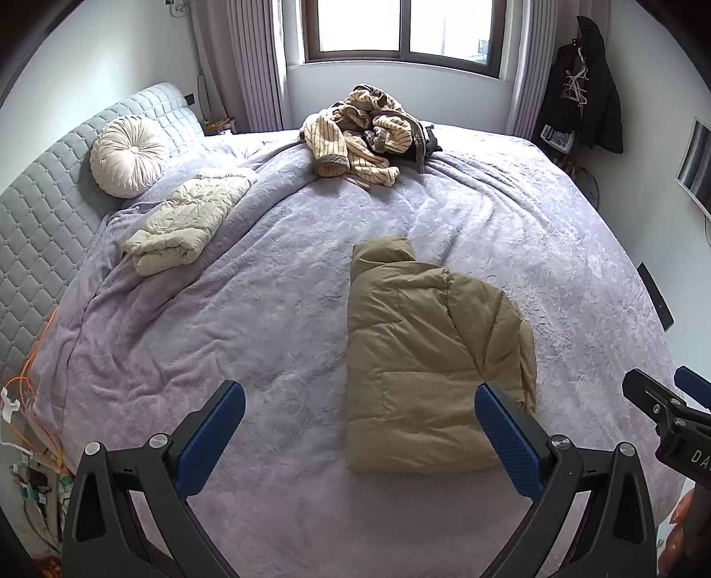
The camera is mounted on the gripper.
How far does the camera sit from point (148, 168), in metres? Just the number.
0.705
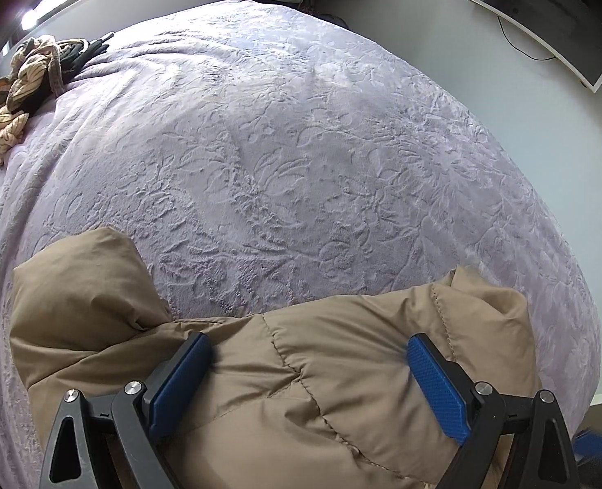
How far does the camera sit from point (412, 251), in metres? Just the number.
0.210
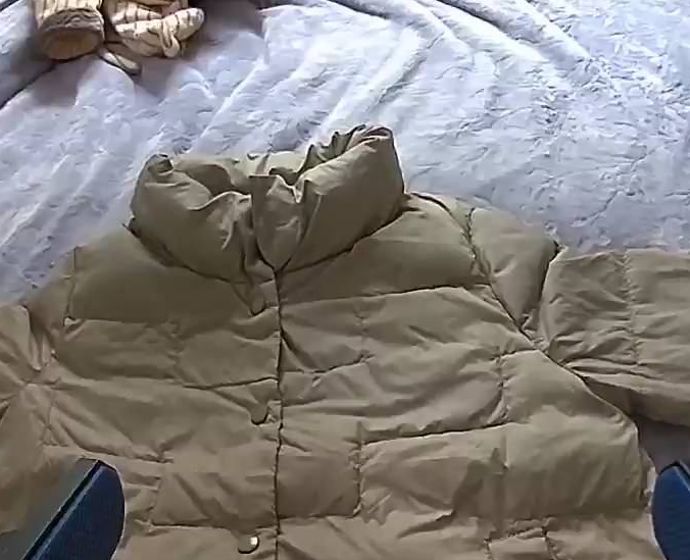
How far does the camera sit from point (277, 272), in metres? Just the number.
0.494
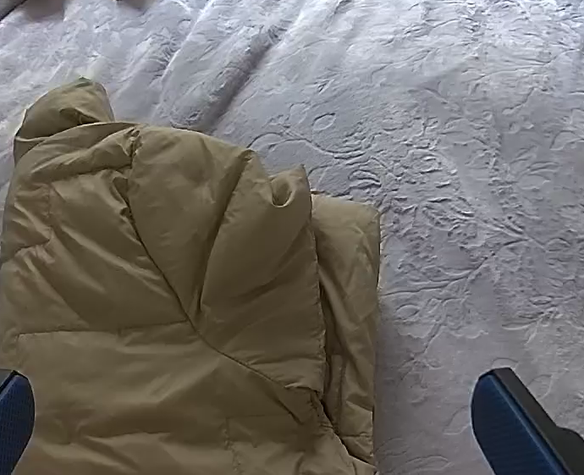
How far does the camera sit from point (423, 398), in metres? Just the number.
0.370
